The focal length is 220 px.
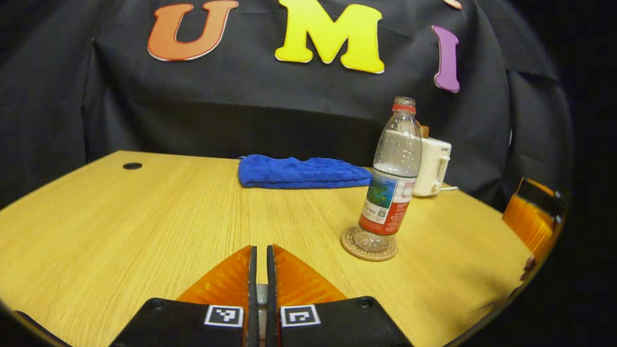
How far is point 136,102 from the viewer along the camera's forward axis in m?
0.47

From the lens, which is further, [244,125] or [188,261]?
[244,125]

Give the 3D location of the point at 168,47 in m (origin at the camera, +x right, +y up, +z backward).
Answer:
(-0.408, 0.449, -0.445)

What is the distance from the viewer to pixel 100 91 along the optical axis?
0.42 meters

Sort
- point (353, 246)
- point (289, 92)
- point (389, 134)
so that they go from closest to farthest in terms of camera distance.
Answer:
point (389, 134), point (353, 246), point (289, 92)

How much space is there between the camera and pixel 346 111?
1.947ft

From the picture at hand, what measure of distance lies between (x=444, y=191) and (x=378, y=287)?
0.51 meters

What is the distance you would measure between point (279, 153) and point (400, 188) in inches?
17.12

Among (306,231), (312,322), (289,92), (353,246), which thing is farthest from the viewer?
(289,92)

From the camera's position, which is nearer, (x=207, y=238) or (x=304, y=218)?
(x=207, y=238)

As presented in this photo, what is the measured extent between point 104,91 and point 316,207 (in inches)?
31.88

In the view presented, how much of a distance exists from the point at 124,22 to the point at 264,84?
2.102 ft

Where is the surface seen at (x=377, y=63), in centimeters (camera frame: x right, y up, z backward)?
(23.5, 37.4, -56.3)

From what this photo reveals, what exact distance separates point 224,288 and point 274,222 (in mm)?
225

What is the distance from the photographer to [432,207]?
440 mm

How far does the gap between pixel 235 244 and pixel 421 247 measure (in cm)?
26.9

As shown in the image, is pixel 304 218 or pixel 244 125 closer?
pixel 304 218

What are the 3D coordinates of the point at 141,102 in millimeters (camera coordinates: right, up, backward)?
(-503, 248, -475)

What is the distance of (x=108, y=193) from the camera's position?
25.4 centimetres

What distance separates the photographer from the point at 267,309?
7.6cm

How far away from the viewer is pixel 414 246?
282 mm

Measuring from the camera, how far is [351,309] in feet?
0.24

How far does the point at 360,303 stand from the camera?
75mm
